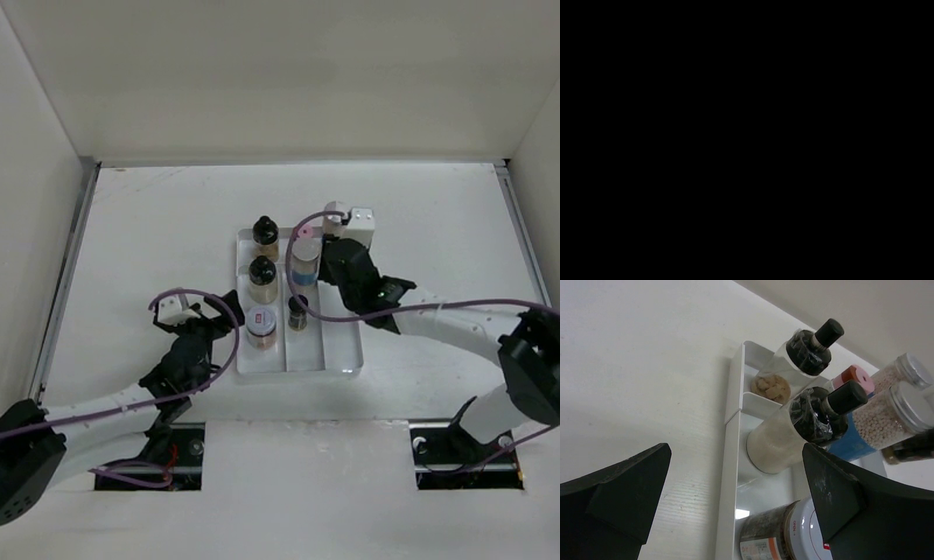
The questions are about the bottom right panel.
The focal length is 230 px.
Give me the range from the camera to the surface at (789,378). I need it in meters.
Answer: That's 0.297 m.
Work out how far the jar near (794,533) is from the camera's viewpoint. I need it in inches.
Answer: Estimated at 6.4 in.
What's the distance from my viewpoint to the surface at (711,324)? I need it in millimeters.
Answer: Roughly 384 mm from the viewpoint.
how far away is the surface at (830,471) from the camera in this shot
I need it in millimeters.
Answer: Roughly 101 mm.
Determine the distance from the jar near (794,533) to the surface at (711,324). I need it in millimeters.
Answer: Just about 344 mm.
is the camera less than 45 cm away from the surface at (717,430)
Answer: Yes
